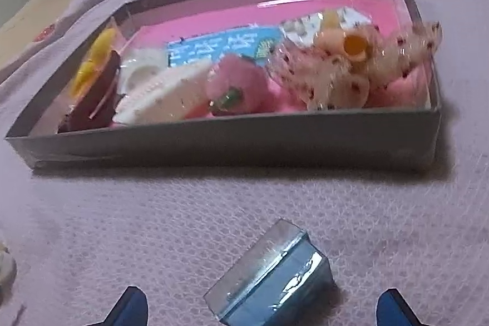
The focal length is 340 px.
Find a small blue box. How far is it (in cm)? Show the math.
Location: (281, 274)
Edges: (229, 325), (313, 245)
Span in the image = √((313 − 229)² + (325 − 245)²) = 116 px
Actual span ≈ 4.1 cm
Depth = focal length × actual span ÷ span in the image = 340 × 4.1 ÷ 116 = 12.0 cm
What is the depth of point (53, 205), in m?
0.209
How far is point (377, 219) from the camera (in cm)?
14.7
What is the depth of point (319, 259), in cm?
11.8
